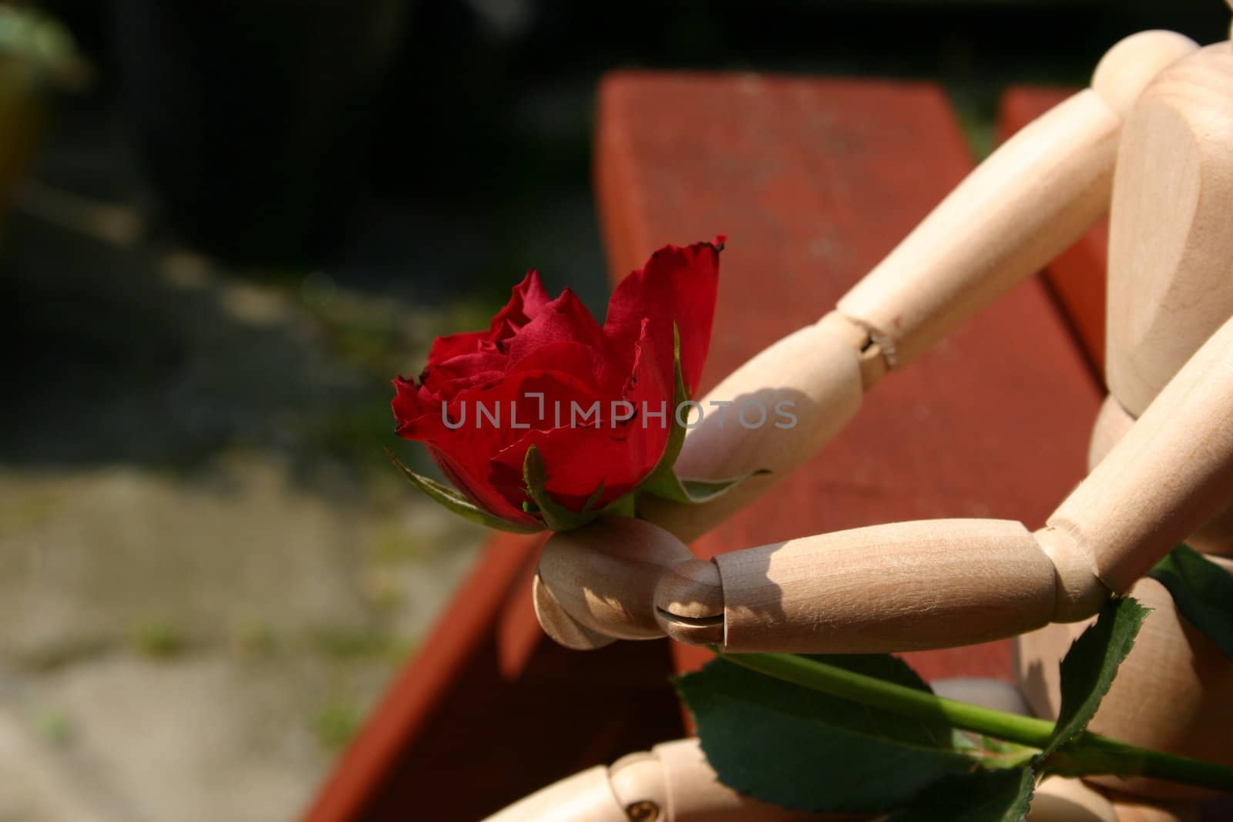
- Longest side of the rose bud — how long?
- It's about 4.1 cm long.
- The green leaf near column 817, row 739 from the rose bud near column 565, row 397, distance?
- ~6.9 cm
- quick check: the green leaf near column 817, row 739 or the rose bud closer to cam?
- Closer: the rose bud
